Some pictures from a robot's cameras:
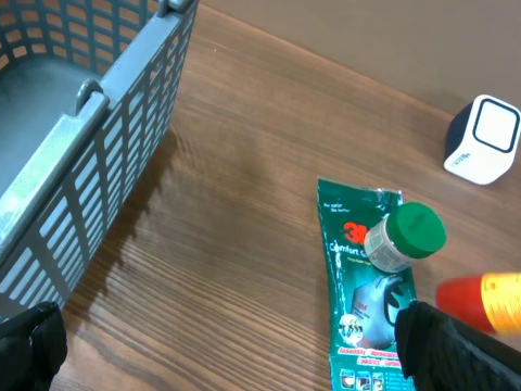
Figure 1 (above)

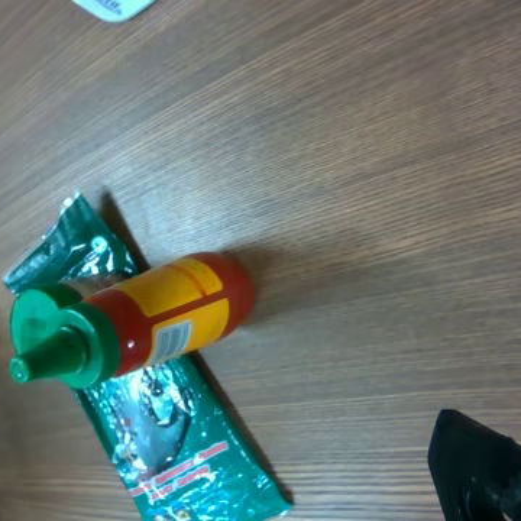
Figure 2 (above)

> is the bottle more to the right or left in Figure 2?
left
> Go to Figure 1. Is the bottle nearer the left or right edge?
right
